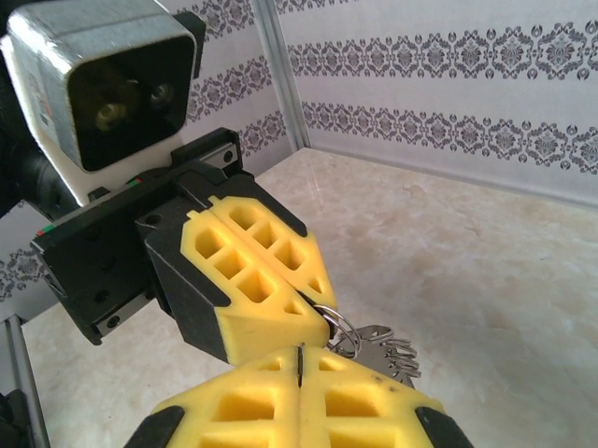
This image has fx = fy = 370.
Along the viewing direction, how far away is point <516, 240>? Its depth is about 50.9 cm.
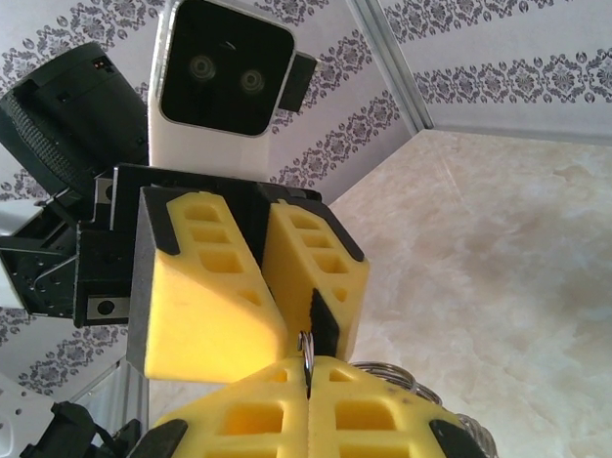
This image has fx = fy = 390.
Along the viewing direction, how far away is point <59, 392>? Its depth is about 73.6 cm.
